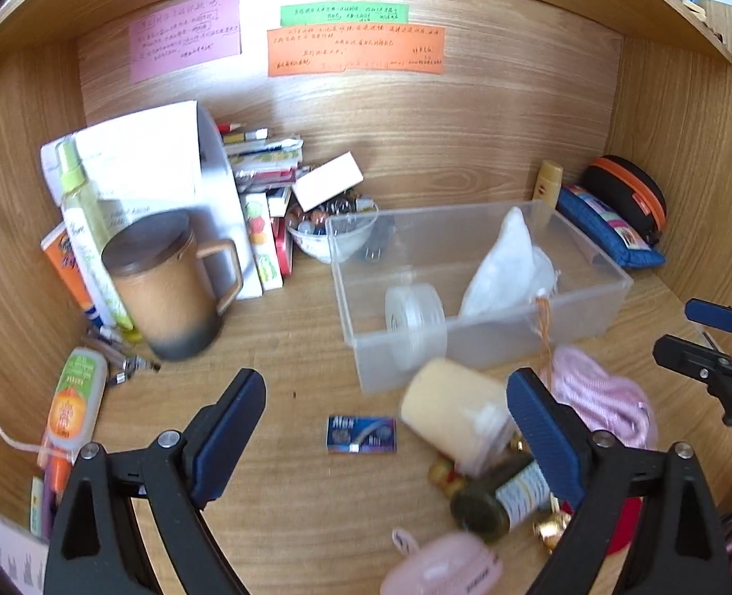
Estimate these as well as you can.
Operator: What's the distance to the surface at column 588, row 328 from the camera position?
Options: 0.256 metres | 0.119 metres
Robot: 0.256 metres
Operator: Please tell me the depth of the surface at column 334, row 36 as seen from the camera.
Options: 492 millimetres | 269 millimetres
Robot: 269 millimetres
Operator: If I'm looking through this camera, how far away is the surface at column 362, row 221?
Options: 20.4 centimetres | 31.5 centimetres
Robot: 31.5 centimetres
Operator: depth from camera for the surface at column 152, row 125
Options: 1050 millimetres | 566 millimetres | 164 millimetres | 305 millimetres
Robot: 164 millimetres
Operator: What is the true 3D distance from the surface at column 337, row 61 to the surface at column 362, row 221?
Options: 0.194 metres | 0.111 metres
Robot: 0.194 metres
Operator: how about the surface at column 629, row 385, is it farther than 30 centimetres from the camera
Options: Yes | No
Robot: No
